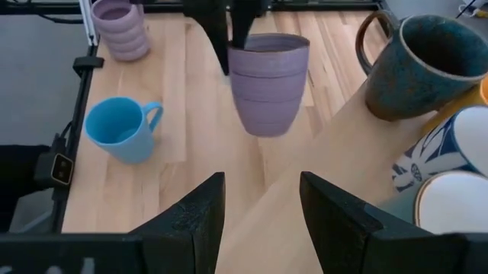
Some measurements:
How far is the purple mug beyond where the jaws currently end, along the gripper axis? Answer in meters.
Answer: 0.150
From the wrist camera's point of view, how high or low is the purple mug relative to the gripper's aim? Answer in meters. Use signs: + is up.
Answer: 0.022
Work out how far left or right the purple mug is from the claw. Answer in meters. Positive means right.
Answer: 0.015
